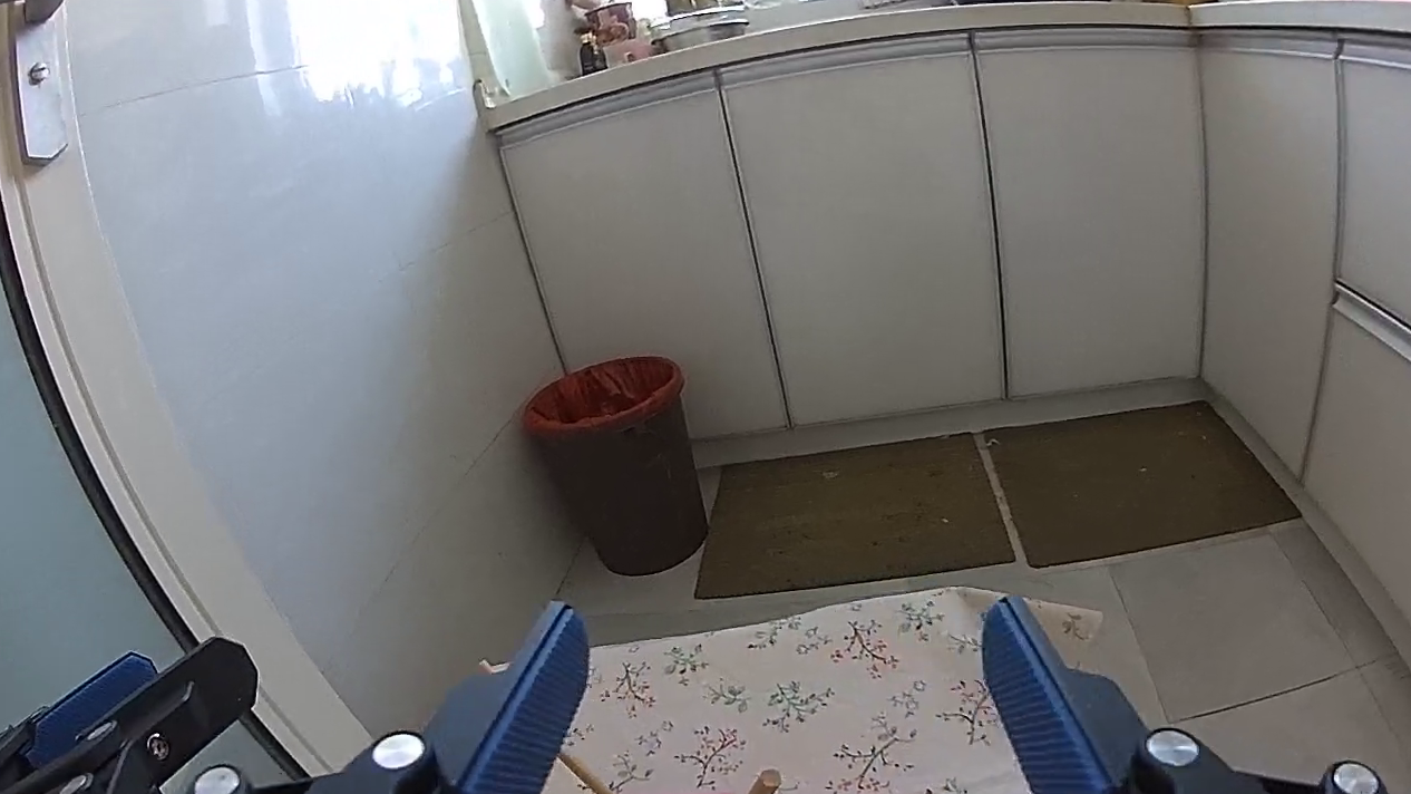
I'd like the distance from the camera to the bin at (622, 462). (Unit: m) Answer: 0.996
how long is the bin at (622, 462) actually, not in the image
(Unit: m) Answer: 0.369
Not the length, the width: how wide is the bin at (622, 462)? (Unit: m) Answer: 0.236
